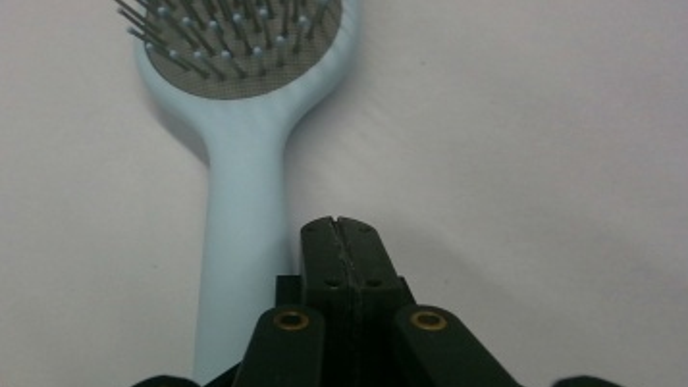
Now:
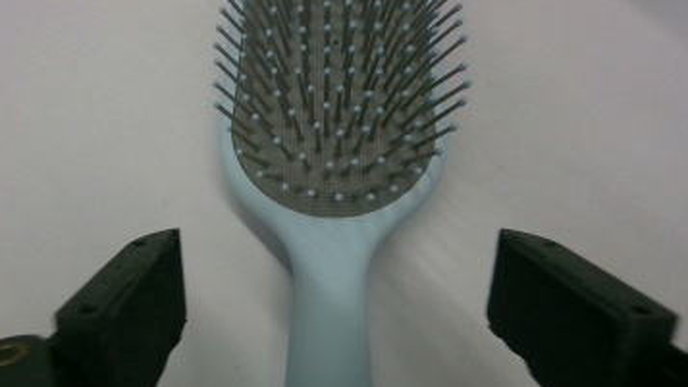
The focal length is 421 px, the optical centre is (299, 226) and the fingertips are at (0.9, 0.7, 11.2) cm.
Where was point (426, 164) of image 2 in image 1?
[332, 38]
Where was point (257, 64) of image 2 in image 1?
out of view
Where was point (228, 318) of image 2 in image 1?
[148, 219]
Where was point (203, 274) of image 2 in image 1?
[124, 179]
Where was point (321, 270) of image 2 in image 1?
[231, 153]
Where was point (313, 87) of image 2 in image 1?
out of view
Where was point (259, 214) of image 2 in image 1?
[171, 107]
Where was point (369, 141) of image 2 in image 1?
[269, 19]
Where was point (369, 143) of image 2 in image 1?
[270, 20]
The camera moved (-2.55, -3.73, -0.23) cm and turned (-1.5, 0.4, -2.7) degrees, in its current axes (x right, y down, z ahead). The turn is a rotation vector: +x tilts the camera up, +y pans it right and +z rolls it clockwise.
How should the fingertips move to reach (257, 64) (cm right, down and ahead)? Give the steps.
Match in image 1: out of view, so can't triangulate
Estimated depth ~ 13.7 cm
Right of the camera = (x - centre x) * depth / focal length = (257 - 299) * 13.7 / 421 = -1.4 cm
Down from the camera = (y - centre y) * depth / focal length = (64 - 226) * 13.7 / 421 = -5.3 cm
From the fingertips = (right, down, depth) - fingertips = (-1.4, -5.3, 13.7) - (0.9, 0.7, 11.2) = (-2.3, -6.0, 2.5) cm
Between the fingers? no
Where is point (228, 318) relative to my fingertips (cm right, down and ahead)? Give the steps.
Match in image 1: (148, 219)
Lens distortion: small
With the camera's turn undone = (148, 219) rotated by (1.5, -0.4, 2.7) degrees = (145, 201)
Shift in y = 201 - 318 = -117 px
Pixels from centre = 201 - 226 = -25 px
Depth = (focal length * move down - pixels from centre * move ahead) / shift = (421 * (-3.73) - (-25) * (-0.23)) / (-117) = (-1570.33 - 5.75) / (-117) = -1576.08 / (-117) = 13.5 cm
Right of the camera = (x - centre x) * depth / focal length = (228 - 299) * 13.5 / 421 = -2.3 cm
Down from the camera = (y - centre y) * depth / focal length = (318 - 226) * 13.5 / 421 = 3.0 cm
From the fingertips = (right, down, depth) - fingertips = (-2.3, 3.0, 13.5) - (0.9, 0.7, 11.2) = (-3.2, 2.3, 2.3) cm
Between the fingers? no
